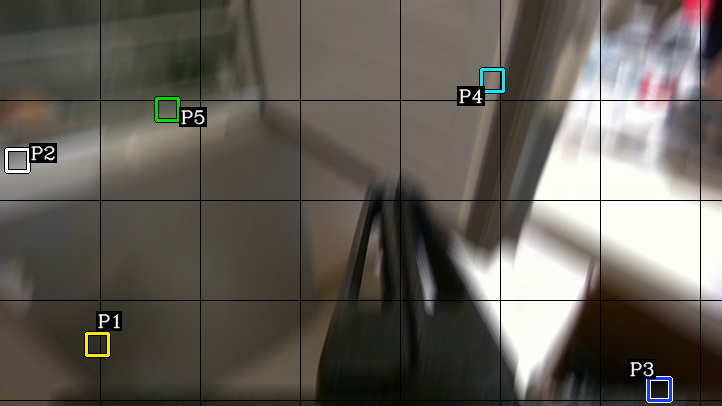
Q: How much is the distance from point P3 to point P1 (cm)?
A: approximately 141.8 centimeters
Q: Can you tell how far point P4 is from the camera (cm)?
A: approximately 35.3 centimeters
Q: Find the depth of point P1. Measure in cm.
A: approximately 78.3 centimeters
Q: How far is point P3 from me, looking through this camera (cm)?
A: approximately 98.8 centimeters
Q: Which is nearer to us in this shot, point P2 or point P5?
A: point P2
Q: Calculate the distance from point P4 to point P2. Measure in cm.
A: approximately 76.0 centimeters
